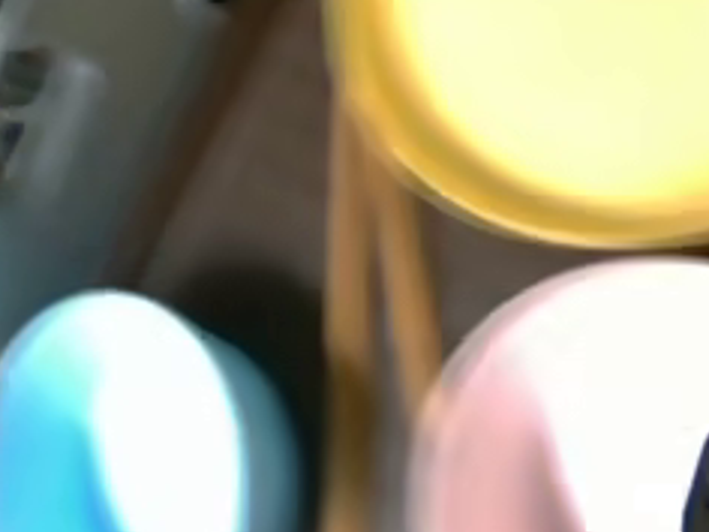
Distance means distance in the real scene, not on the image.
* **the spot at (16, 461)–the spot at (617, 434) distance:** 21 centimetres.
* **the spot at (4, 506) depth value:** 35 centimetres.
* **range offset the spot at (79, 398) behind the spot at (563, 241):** 7 centimetres.
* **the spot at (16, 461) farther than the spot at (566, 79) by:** 5 centimetres.
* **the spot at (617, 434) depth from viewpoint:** 28 centimetres.
